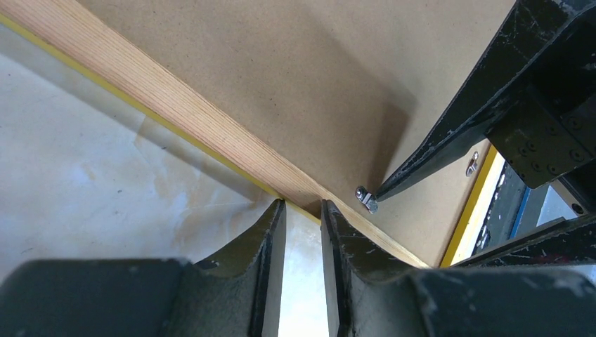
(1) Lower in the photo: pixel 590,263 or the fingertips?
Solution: Pixel 590,263 is lower in the photo.
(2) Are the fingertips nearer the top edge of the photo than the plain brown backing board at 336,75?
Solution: No.
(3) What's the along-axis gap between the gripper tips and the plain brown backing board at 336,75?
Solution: Around 2.3 in to go.
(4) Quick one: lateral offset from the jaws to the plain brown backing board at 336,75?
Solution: Around 0.7 in right.
